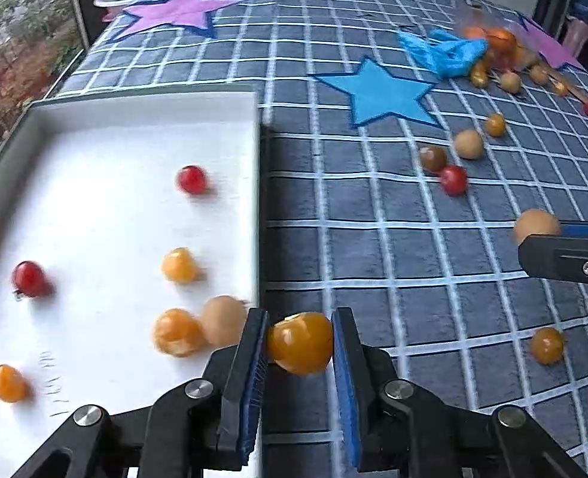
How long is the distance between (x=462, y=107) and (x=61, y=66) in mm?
2862

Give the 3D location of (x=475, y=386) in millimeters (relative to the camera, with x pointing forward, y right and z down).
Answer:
(179, 102, 84)

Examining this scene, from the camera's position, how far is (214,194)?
0.243 m

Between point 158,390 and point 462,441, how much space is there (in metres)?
0.152

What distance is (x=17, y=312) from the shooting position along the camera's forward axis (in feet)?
0.594

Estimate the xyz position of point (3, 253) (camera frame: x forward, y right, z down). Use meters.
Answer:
(0.204, -0.208, 0.013)

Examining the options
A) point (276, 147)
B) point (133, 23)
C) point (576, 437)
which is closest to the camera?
point (576, 437)

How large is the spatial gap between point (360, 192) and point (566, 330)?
17.7 cm

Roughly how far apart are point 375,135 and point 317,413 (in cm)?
21.7

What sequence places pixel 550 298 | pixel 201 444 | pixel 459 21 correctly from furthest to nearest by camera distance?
pixel 459 21
pixel 550 298
pixel 201 444

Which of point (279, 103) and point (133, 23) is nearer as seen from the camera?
point (279, 103)

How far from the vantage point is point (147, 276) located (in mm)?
204

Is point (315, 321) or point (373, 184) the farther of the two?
point (373, 184)

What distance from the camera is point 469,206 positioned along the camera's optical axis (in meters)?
0.252

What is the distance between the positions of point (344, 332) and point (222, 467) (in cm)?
5.2

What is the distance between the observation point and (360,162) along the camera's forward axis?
0.887ft

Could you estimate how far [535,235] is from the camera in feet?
0.453

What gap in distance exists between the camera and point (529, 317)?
20.2 centimetres

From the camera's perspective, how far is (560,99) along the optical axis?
0.367 metres

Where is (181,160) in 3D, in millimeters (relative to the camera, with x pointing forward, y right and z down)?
(260, -84, -58)

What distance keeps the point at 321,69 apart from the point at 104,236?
26.2cm

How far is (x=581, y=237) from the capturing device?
11.5 centimetres

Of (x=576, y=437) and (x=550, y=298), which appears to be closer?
(x=576, y=437)
